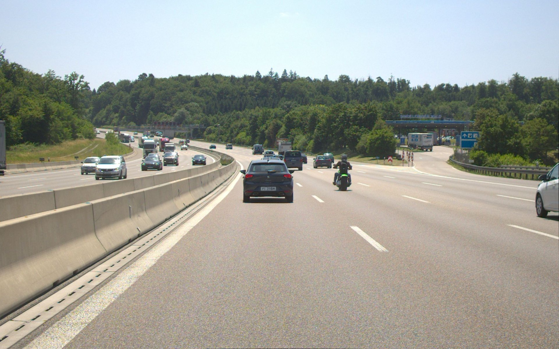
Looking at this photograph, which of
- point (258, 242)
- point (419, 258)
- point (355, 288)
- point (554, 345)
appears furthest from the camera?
point (258, 242)

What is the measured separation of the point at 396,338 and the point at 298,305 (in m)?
2.13

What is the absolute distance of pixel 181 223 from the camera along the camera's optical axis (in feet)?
79.5

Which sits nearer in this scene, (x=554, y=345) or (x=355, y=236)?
(x=554, y=345)

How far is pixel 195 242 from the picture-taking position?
18.9m

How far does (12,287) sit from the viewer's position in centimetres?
981

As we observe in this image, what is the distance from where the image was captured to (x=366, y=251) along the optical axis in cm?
1706

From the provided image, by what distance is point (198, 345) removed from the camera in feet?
27.4

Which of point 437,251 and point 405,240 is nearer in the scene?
point 437,251

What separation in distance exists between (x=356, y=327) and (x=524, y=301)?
2533mm

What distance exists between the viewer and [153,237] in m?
19.6

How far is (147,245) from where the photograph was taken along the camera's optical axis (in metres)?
18.1

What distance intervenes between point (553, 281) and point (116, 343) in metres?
6.67

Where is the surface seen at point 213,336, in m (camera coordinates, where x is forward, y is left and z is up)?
(8.89, 0.57, -1.47)

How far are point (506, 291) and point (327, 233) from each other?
952cm

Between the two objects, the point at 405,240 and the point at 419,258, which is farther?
the point at 405,240

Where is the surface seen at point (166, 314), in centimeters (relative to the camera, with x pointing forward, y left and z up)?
(1006, 112, -144)

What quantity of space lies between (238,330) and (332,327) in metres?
0.90

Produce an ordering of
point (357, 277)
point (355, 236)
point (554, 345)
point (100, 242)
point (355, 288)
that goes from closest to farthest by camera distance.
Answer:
point (554, 345) < point (355, 288) < point (357, 277) < point (100, 242) < point (355, 236)

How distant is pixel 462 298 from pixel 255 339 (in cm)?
349

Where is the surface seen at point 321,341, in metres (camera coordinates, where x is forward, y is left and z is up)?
(8.57, -0.38, -1.46)

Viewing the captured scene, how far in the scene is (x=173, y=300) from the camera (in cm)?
1102

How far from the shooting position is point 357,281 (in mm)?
12912
